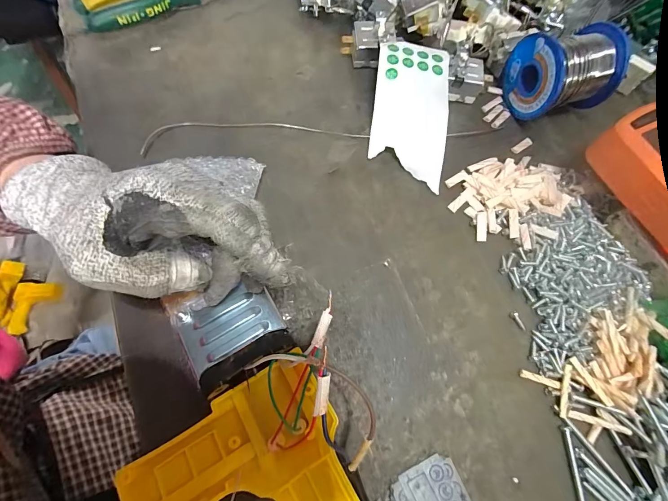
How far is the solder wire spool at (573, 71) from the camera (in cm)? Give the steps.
Edges: (500, 83), (630, 57)
Real size ≈ 11.2 cm
Size in pixels = √((630 - 500)² + (83 - 57)²) = 133 px
Focal length ≈ 330 px
Depth = focal length × real size / size in pixels = 330 × 11.2 / 133 = 27.8 cm
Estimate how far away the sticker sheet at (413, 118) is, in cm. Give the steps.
Edges: (429, 47), (415, 178)
Real size ≈ 11.1 cm
Size in pixels = √((429 - 415)² + (178 - 47)²) = 132 px
Depth = focal length × real size / size in pixels = 330 × 11.1 / 132 = 27.8 cm
